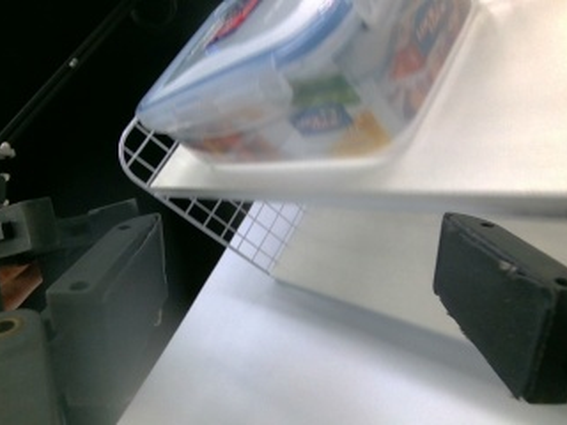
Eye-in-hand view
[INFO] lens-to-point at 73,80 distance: 120.1 cm
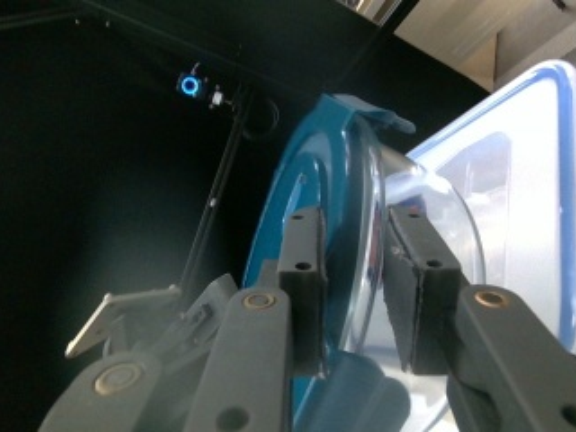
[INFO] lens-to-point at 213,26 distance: 135.8 cm
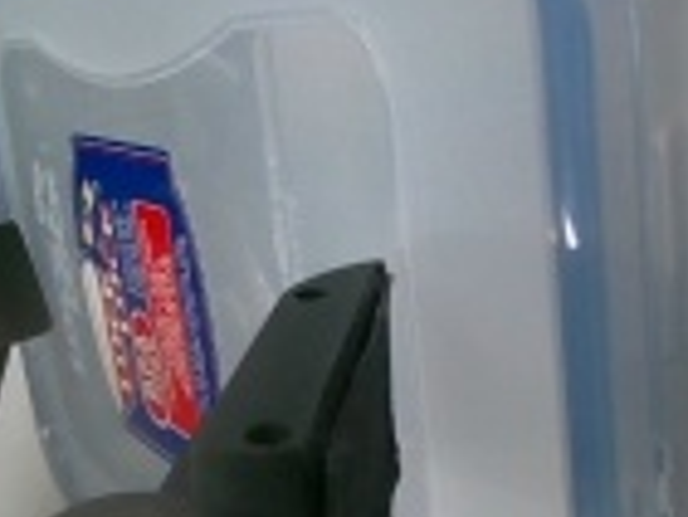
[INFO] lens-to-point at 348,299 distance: 9.4 cm
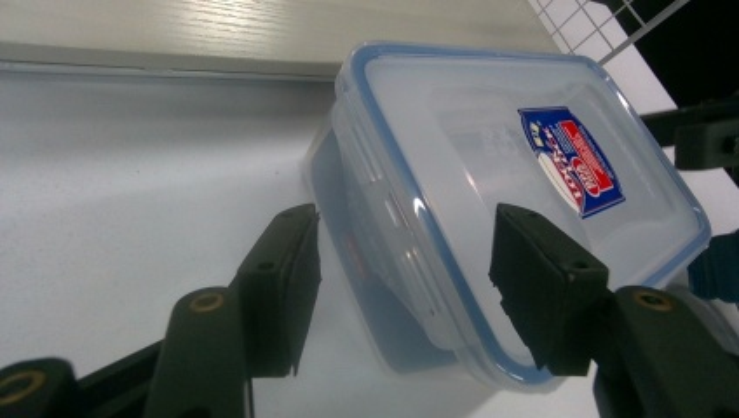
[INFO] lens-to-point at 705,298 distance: 22.0 cm
